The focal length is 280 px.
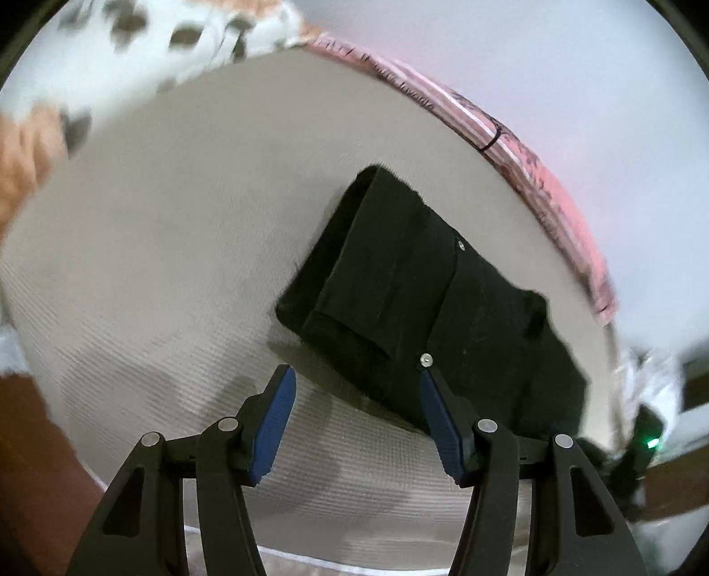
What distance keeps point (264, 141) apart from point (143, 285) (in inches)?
6.64

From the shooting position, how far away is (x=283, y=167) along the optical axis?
0.224 metres

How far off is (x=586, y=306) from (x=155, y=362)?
32.55 inches

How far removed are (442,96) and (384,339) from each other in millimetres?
463

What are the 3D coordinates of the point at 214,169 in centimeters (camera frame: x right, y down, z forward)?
(-11.4, -9.7, 19.0)

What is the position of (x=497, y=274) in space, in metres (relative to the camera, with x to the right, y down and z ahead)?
(0.163, -0.016, 0.285)

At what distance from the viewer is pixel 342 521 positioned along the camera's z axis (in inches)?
5.29

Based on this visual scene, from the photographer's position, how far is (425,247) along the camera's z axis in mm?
203

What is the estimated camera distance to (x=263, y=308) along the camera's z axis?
170 millimetres

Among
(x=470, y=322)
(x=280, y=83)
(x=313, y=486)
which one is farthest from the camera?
(x=280, y=83)

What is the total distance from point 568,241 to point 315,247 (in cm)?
58.9

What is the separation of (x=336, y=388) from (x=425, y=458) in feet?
0.303

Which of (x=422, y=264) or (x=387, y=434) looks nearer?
(x=387, y=434)

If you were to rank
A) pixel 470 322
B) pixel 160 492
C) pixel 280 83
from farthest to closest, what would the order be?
pixel 280 83 > pixel 470 322 > pixel 160 492

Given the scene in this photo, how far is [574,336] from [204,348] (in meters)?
0.601

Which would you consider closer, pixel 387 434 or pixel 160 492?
pixel 160 492

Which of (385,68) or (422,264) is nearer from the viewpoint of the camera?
(422,264)

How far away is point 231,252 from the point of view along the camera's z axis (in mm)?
174

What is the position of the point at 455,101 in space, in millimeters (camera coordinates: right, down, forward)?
(182, -340, 395)

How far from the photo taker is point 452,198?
33.4 cm

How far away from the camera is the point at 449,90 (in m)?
0.401

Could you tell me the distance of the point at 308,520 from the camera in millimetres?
126

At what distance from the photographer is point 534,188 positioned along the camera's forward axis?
44.1cm
